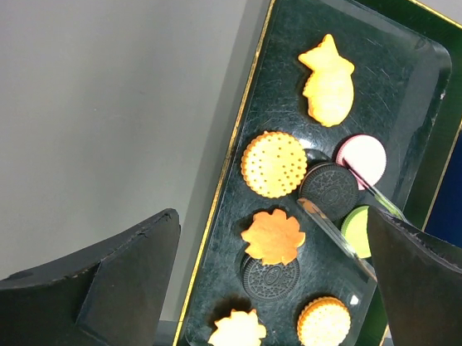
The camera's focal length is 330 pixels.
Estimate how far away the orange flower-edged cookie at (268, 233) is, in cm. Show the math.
Actual size: about 3.9 cm
Edge pixels: (252, 223), (297, 252)
Size in pixels = sqrt((297 - 252)^2 + (252 - 223)^2) = 54 px
Distance = focal length * actual size / size in pixels = 330 * 3.9 / 54 = 23.8 cm
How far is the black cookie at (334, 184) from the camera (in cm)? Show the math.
Actual size: about 3.6 cm
Edge pixels: (317, 207), (347, 169)
Size in pixels = sqrt((347 - 317)^2 + (207 - 169)^2) = 48 px
Distance = focal length * actual size / size in pixels = 330 * 3.6 / 48 = 24.8 cm
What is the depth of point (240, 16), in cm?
22.2
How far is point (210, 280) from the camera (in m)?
0.248
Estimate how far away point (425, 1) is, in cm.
26.1
